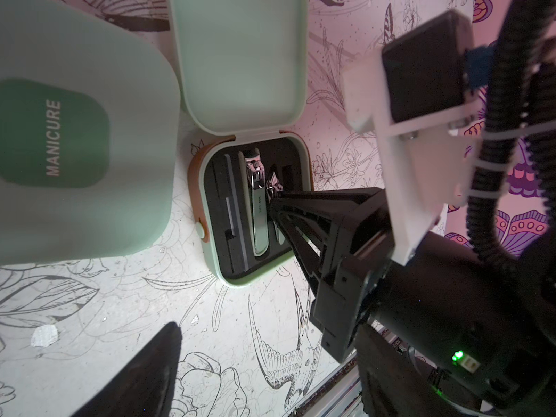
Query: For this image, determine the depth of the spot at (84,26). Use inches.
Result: 3.9
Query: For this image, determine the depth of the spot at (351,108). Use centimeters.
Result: 11.3
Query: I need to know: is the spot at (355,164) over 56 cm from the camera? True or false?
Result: False.
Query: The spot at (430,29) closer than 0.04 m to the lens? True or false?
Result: False.
